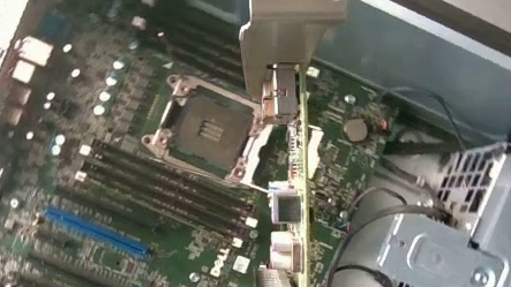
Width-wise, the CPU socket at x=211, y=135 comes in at 3.4 in.
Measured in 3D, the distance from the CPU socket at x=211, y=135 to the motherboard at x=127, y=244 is 4.6 in.
